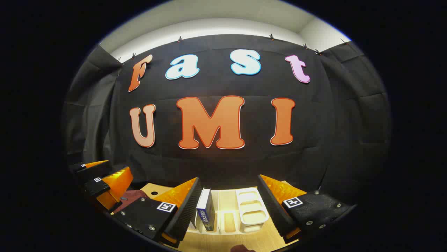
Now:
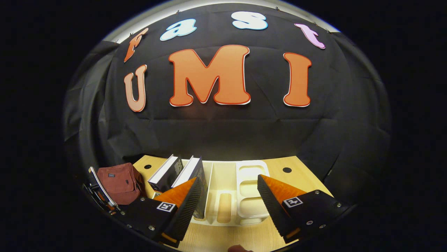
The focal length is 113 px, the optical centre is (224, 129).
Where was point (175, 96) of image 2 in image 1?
[183, 140]
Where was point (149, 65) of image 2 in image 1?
[157, 106]
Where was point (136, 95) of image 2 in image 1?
[144, 132]
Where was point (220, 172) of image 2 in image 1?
[223, 199]
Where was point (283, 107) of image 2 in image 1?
[270, 147]
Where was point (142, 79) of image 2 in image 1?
[151, 119]
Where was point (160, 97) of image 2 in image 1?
[168, 138]
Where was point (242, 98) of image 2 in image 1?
[238, 144]
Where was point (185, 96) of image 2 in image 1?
[192, 141]
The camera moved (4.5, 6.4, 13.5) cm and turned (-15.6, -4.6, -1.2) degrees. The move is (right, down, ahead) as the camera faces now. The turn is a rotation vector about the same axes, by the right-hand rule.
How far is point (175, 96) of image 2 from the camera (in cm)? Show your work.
In image 1: (183, 140)
Lens distortion: too large to triangulate
Estimated depth ≈ 44.5 cm
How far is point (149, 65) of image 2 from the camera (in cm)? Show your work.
In image 1: (157, 106)
Lens distortion: too large to triangulate
Estimated depth ≈ 38.9 cm
